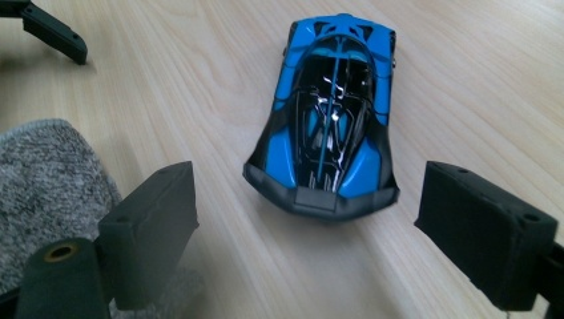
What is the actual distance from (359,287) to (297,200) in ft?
0.175

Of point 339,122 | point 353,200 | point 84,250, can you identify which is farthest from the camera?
point 339,122

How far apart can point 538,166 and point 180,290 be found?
195 mm

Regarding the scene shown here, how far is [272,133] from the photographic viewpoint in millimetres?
143

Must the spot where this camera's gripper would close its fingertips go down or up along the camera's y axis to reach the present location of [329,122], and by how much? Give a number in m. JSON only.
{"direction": "up", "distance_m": 0.024}

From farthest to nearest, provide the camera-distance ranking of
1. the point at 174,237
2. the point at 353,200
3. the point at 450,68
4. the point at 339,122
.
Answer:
the point at 450,68, the point at 339,122, the point at 353,200, the point at 174,237

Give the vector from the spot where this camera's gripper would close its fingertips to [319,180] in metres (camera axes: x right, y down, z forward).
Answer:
(0.008, 0.003, 0.017)

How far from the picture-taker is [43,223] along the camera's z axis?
0.439 ft

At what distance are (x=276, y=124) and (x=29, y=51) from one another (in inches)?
9.00

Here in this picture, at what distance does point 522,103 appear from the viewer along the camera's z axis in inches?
6.86

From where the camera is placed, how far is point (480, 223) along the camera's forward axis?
7.0 centimetres

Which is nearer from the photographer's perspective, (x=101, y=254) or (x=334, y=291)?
(x=101, y=254)

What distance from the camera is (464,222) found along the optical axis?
0.075 m

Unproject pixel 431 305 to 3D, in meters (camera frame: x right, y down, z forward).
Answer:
(0.067, 0.066, 0.129)

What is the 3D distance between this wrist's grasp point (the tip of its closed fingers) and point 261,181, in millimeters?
22

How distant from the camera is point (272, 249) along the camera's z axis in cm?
14.5

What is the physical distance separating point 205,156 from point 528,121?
0.192 meters

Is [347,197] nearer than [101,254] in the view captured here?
No

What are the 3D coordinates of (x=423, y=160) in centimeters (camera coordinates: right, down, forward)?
(8.0, 0.1, 16.2)

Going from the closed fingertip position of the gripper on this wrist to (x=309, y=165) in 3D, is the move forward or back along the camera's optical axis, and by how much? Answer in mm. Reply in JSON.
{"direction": "forward", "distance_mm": 21}

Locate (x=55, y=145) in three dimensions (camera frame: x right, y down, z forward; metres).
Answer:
(-0.113, -0.007, 0.143)

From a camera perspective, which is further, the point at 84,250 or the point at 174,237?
the point at 174,237

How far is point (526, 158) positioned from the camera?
0.158 m

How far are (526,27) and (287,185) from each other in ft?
0.700

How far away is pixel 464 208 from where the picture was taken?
0.246ft

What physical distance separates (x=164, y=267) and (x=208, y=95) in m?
0.143

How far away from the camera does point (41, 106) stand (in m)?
0.203
